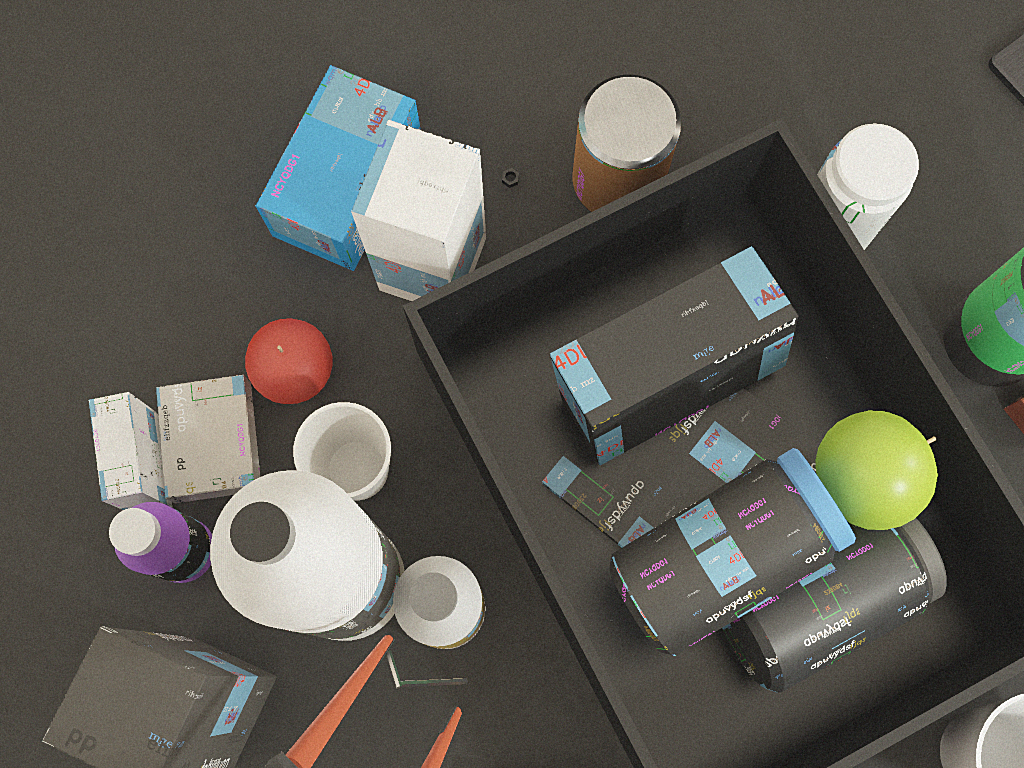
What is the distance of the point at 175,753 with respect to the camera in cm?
69.1

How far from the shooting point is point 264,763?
87.4 cm

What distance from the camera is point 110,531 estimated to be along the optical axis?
79.1cm

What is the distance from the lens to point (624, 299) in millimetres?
952

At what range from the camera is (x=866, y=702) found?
0.879 meters

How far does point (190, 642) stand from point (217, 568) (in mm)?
204

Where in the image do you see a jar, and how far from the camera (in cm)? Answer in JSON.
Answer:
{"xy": [729, 552], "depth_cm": 74.8}

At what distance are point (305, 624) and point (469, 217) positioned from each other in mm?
323

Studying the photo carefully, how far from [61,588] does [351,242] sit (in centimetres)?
33.7

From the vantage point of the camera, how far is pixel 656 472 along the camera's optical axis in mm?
910

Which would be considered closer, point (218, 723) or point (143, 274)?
point (218, 723)

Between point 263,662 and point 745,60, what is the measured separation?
61.3 cm

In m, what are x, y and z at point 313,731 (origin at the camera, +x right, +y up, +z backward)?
(-0.100, -0.176, -0.613)

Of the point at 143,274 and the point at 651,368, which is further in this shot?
the point at 143,274

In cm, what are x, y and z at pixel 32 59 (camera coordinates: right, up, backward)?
(-39.8, 26.9, -100.7)

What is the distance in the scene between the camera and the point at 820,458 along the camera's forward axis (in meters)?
0.799

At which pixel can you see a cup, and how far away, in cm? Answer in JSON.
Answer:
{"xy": [345, 448], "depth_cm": 92.4}

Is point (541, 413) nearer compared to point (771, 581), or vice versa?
point (771, 581)

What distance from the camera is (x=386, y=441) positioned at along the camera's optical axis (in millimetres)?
846
